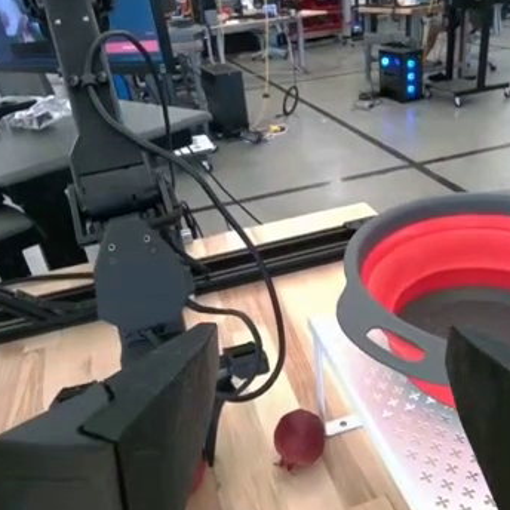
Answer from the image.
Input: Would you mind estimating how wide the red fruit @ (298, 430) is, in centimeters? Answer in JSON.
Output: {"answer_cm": 4.5}
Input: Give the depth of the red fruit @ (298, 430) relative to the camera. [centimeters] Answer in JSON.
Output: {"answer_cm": 42.6}
